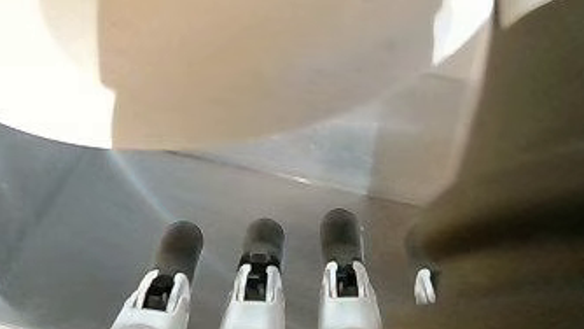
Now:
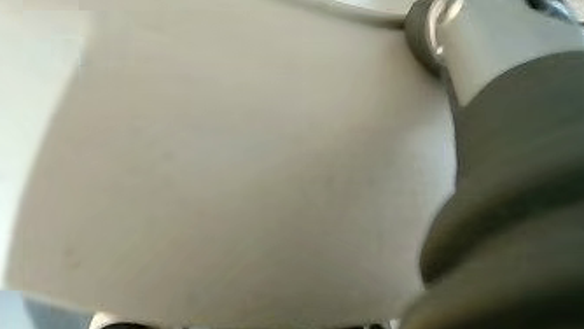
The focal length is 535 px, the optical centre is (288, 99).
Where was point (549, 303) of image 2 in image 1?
on the gripper
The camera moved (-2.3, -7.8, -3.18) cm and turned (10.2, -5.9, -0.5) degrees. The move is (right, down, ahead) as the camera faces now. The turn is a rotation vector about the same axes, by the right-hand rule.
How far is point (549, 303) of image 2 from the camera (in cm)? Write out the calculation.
Same point in image 1: it moves with the camera, so can't triangulate
Depth by eye ~ 4.6 cm
